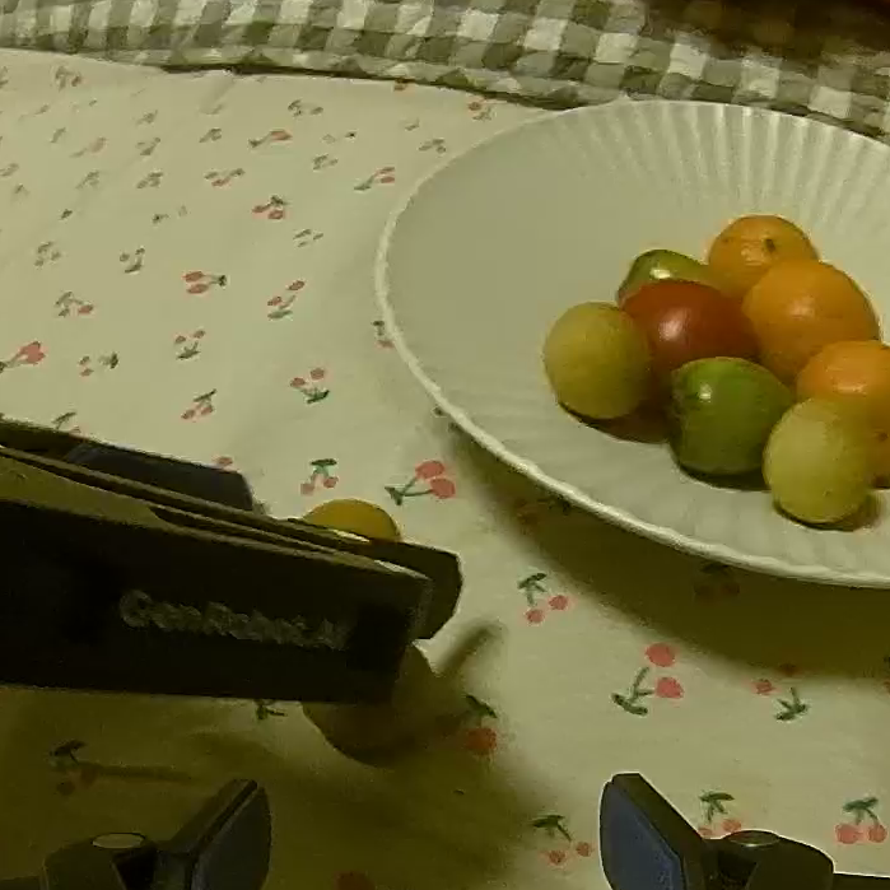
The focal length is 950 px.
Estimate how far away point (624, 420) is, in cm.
22.6
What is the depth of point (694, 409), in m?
0.20
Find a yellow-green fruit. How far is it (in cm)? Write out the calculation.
Location: (595, 353)
Opposite edges: (596, 303), (596, 419)
Span in the image = 419 − 303 = 116 px
Physical span ≈ 2.7 cm
Distance from the camera = focal length × physical span ÷ span in the image = 950 × 2.7 ÷ 116 = 22.1 cm
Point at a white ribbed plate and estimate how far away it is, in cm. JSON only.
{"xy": [531, 227], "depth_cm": 27.4}
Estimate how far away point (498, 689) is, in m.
0.20
